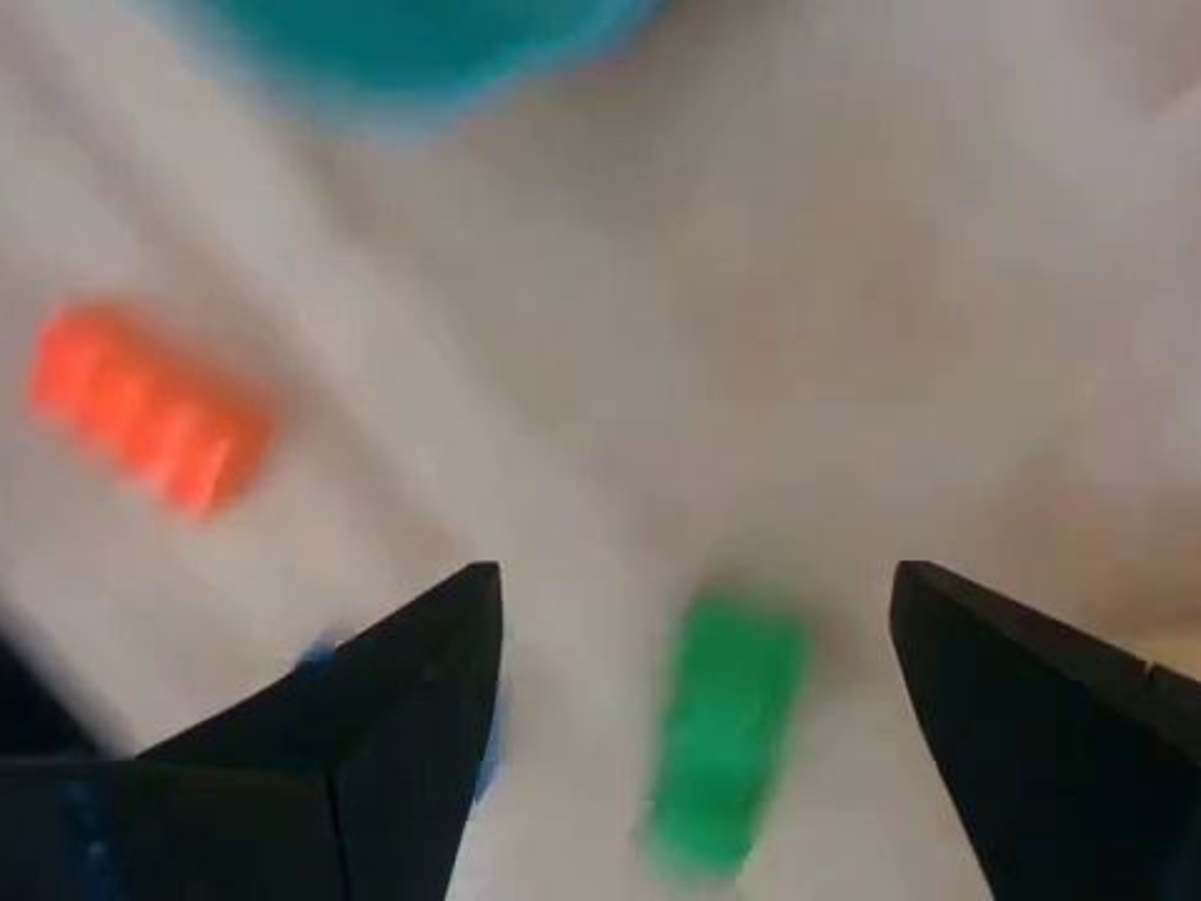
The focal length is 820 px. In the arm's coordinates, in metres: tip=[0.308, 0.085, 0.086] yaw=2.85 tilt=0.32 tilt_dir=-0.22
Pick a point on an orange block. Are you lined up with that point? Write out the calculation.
Orange block: pixel (146, 404)
Spot straight below the gripper: (791, 394)
Offset right in the picture ~ -0.169 m
Offset up in the picture ~ -0.011 m
Picture right, in the arm's axes = (cos(yaw), sin(yaw)) = (cos(2.85), sin(2.85)) = (-0.958, 0.287)
Picture up, in the arm's axes = (-sin(yaw), cos(yaw)) = (-0.287, -0.958)
Move = offset right * picture right + offset up * picture up = -0.169 * (-0.958, 0.287) + (-0.011) * (-0.287, -0.958) = (0.165, -0.038) m
Goal = tip + move = (0.308, 0.085) + (0.165, -0.038) = (0.473, 0.047) m
Length of the move = sqrt(0.165**2 + (-0.038)**2) = 0.169 m
Lined up (within 0.02 m)? 0.169 >= 0.02, so no
